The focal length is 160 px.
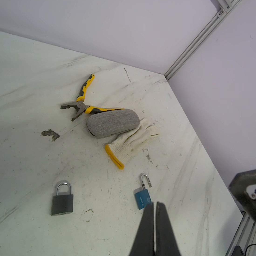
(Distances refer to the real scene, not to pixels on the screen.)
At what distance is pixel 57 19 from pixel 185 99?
0.607 metres

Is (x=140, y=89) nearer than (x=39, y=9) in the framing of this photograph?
No

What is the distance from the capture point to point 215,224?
0.469 m

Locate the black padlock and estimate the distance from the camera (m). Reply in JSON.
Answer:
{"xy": [63, 202], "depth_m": 0.301}

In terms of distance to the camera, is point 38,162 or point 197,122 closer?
point 38,162

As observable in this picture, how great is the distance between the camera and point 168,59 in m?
0.754

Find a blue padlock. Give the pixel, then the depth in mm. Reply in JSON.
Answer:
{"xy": [142, 198], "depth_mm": 372}

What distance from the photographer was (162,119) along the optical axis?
1.984ft

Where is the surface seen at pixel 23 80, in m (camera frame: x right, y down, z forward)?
(-0.226, -0.101, 0.397)

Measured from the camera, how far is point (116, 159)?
0.398 meters

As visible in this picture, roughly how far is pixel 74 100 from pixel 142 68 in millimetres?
425

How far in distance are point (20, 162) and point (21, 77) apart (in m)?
0.187

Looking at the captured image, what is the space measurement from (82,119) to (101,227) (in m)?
0.232

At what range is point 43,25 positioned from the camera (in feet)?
1.545

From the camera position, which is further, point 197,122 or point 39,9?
point 197,122

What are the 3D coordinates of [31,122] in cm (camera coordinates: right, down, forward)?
(-18.8, -1.0, 35.7)

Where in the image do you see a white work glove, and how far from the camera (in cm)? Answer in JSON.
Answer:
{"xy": [132, 144], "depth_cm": 43.4}

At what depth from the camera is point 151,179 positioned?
432mm

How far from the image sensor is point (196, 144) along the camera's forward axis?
25.46 inches

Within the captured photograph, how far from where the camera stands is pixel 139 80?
0.657 m

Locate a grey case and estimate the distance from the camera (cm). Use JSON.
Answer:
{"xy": [111, 123], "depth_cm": 41.3}
